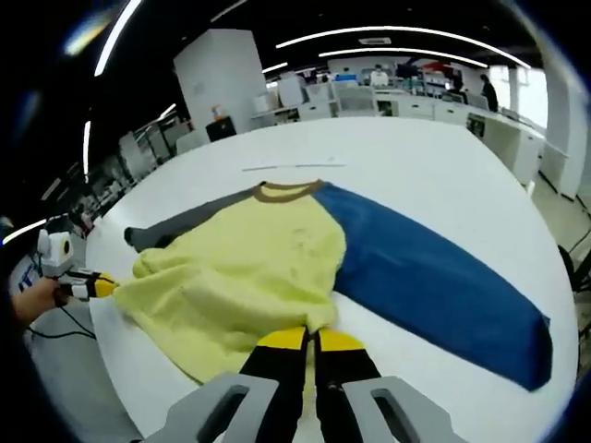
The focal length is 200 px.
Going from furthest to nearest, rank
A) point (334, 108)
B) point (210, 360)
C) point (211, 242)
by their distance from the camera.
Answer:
1. point (334, 108)
2. point (211, 242)
3. point (210, 360)

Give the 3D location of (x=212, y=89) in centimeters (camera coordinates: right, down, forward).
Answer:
(-140.1, -221.4, 205.9)

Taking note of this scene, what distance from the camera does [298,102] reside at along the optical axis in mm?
1988

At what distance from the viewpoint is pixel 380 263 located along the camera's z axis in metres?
0.20

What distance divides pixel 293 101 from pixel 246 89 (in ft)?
3.76

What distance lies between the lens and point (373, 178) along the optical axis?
329 mm

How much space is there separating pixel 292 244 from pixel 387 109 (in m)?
2.31

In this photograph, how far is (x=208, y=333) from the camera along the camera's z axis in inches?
6.43

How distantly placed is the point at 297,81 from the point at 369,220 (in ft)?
7.91

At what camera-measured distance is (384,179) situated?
318 mm

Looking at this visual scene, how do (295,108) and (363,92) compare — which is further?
(295,108)

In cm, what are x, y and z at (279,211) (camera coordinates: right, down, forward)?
(-4.2, -3.9, 30.4)

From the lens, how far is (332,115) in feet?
6.35

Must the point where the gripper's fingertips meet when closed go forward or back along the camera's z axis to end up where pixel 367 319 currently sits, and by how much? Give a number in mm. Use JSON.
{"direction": "forward", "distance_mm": 33}

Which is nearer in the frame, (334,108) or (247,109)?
(334,108)

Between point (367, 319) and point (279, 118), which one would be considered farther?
point (279, 118)

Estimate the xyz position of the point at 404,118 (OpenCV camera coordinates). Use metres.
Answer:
(0.405, -0.487, 0.625)

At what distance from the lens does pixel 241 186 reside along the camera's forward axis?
42.0cm

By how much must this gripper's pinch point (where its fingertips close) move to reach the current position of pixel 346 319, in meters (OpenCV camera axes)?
(0.026, 0.021, 0.038)

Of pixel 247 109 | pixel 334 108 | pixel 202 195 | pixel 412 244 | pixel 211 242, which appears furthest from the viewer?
pixel 247 109

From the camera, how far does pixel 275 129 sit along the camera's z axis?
838 mm

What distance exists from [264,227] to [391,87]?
5.52 m

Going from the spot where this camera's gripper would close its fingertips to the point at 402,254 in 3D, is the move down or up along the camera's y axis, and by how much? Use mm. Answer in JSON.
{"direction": "up", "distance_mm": 36}

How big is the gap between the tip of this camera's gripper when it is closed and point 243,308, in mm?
64

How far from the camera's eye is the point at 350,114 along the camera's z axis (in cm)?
185.1

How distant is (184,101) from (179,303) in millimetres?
3940

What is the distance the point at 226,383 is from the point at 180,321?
6.99 inches
